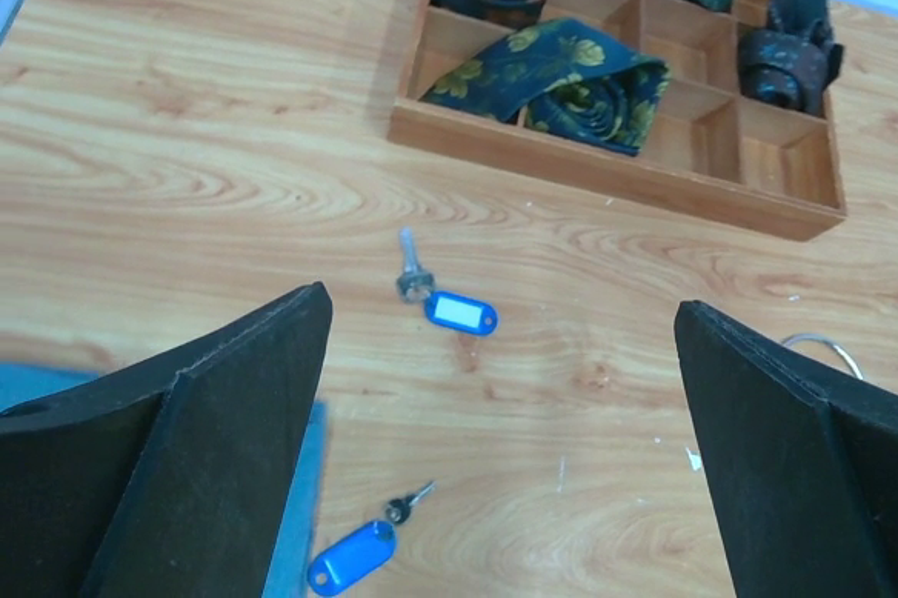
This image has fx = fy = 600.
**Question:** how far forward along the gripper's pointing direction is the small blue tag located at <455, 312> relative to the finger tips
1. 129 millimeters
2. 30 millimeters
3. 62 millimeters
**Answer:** 1

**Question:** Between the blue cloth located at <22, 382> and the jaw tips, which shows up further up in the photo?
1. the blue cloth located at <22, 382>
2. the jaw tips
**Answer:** 2

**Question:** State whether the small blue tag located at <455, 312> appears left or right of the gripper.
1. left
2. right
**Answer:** 1

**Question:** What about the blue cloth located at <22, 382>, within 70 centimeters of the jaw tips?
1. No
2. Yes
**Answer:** 2

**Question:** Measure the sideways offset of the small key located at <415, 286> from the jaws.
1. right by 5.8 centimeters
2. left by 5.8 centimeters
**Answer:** 2

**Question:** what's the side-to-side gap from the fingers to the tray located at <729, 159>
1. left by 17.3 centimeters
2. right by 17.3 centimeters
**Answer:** 2

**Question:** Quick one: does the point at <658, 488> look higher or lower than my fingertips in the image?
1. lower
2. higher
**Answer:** 1

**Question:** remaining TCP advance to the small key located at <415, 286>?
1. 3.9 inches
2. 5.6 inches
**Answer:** 2

